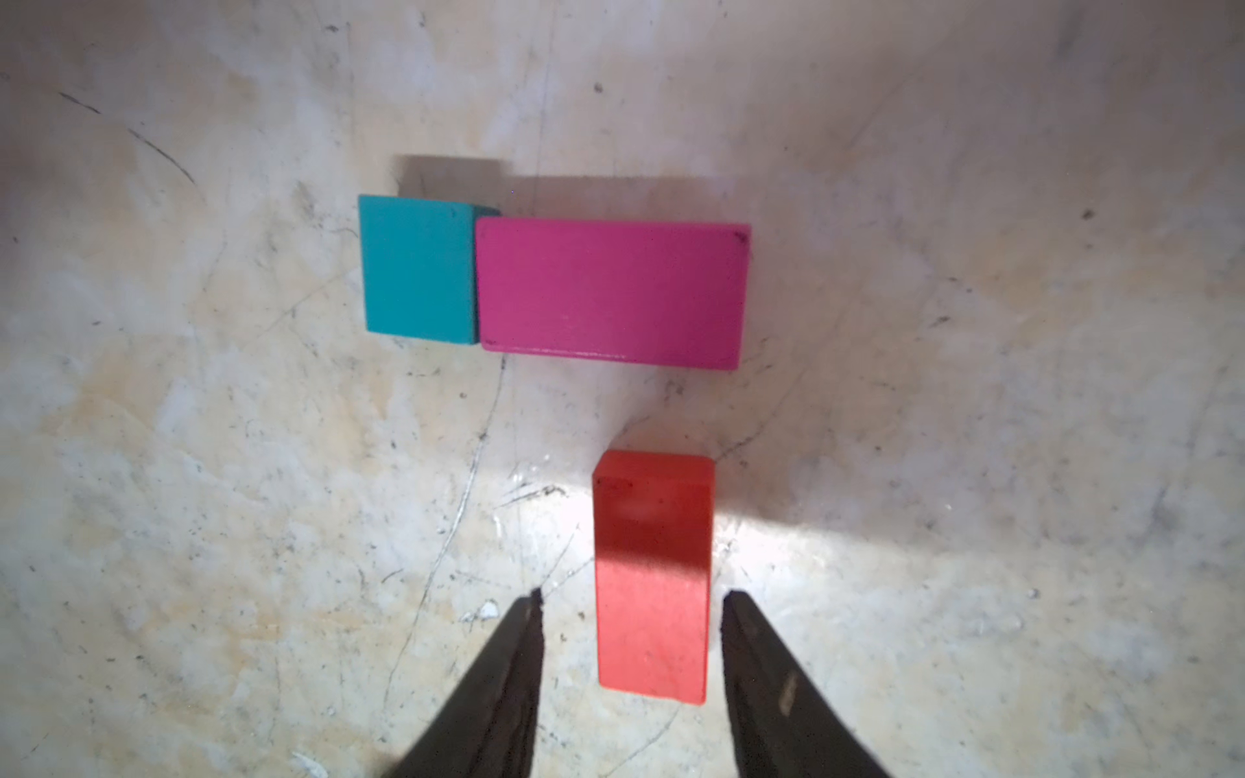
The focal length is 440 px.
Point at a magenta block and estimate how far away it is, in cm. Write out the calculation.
Pixel: (594, 290)
Endpoints: (478, 290), (744, 297)
Apparent size = sqrt((744 - 478)^2 + (297 - 290)^2) = 266 px
True size ≈ 6.1 cm
Distance = focal length * true size / apparent size = 440 * 6.1 / 266 = 10.1 cm
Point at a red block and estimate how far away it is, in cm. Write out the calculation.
Pixel: (650, 490)
Endpoints: (645, 694), (655, 454)
Apparent size = sqrt((655 - 645)^2 + (694 - 454)^2) = 240 px
True size ≈ 6.2 cm
Distance = focal length * true size / apparent size = 440 * 6.2 / 240 = 11.4 cm
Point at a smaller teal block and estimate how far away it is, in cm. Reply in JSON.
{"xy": [417, 236], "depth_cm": 10.3}
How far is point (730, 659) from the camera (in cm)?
8.9
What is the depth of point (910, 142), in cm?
9.4
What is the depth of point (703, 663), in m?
0.113
